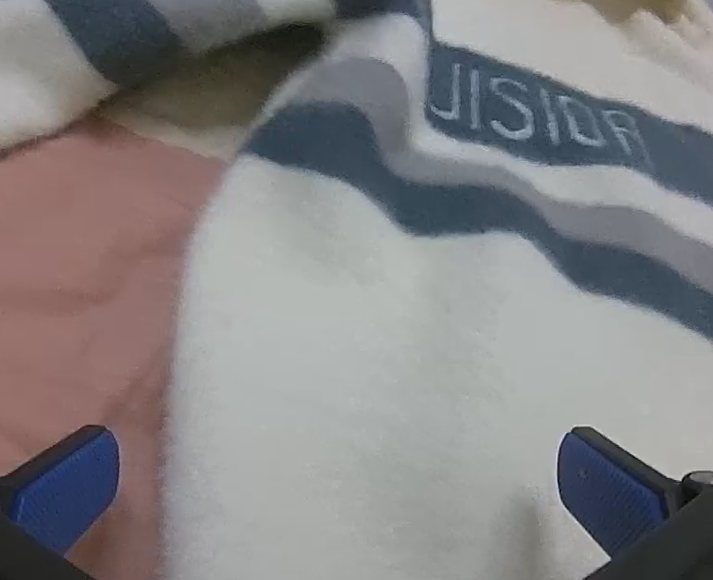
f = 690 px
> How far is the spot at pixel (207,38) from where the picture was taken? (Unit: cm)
27.2 centimetres.
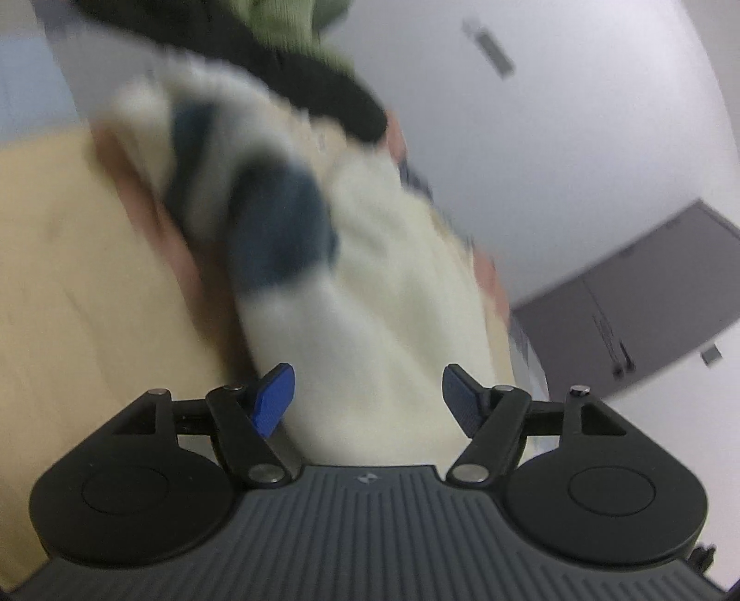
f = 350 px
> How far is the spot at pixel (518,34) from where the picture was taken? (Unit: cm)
124.8 centimetres.
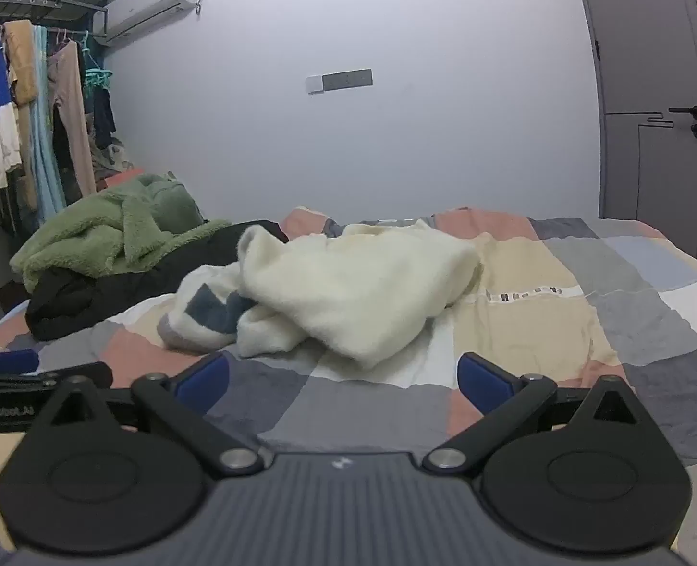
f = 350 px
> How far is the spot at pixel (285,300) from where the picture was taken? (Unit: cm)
42.3 centimetres.
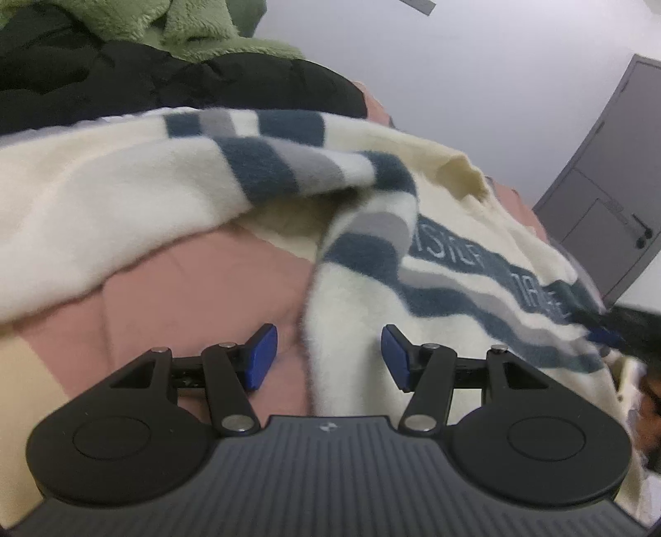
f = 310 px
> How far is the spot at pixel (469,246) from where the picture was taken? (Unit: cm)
36.2 centimetres.
